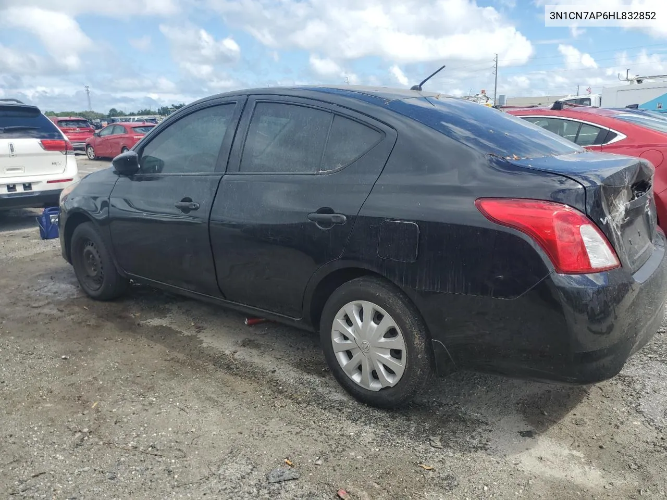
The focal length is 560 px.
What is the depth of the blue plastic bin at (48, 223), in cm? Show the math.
Edge pixels: (48, 207), (48, 239)
True size ≈ 34.4 cm
Apparent size = 239 - 207 = 32 px
Distance from the camera = focal length · true size / apparent size = 560 · 34.4 / 32 = 602.0 cm
